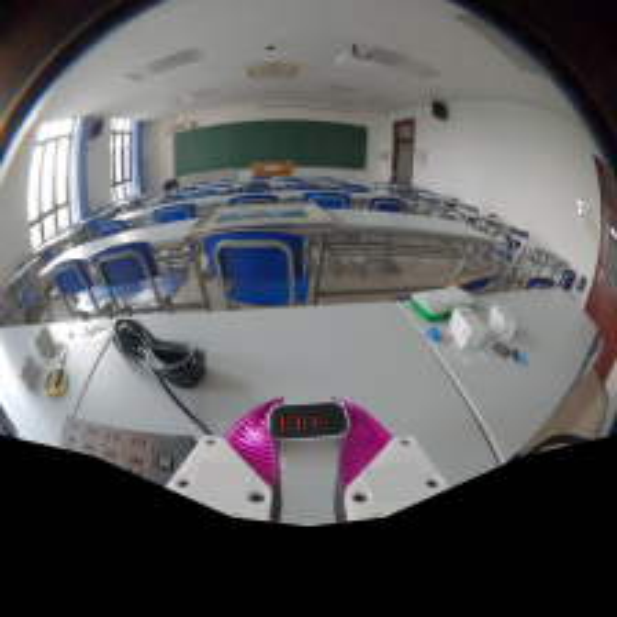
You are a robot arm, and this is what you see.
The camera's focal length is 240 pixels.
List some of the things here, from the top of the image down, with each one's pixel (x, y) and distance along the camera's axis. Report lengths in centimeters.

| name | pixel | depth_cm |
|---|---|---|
| green chalkboard | [241, 144] | 508.5 |
| wooden podium | [260, 169] | 461.7 |
| blue chair | [320, 199] | 171.3 |
| blue chair | [384, 202] | 179.0 |
| blue chair | [185, 210] | 159.7 |
| blue chair | [252, 268] | 87.7 |
| blue chair | [133, 268] | 85.7 |
| blue chair | [480, 282] | 57.0 |
| white box | [499, 320] | 38.4 |
| white box | [464, 323] | 37.1 |
| coiled black cable | [169, 362] | 29.7 |

